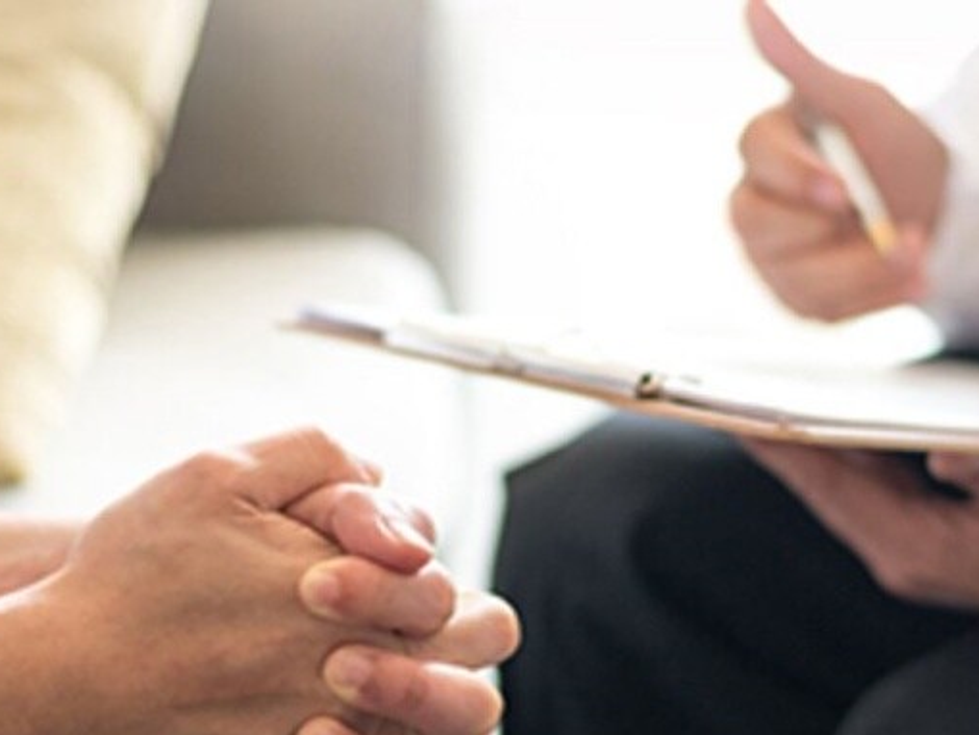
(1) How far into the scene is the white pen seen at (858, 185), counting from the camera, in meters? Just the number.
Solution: 1.270
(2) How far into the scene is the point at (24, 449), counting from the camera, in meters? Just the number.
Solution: 1.188
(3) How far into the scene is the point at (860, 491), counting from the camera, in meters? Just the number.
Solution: 1.177
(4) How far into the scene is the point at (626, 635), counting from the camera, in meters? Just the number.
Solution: 1.265
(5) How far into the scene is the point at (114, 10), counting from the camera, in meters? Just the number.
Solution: 1.332
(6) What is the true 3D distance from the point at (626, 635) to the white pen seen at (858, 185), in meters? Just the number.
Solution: 0.192
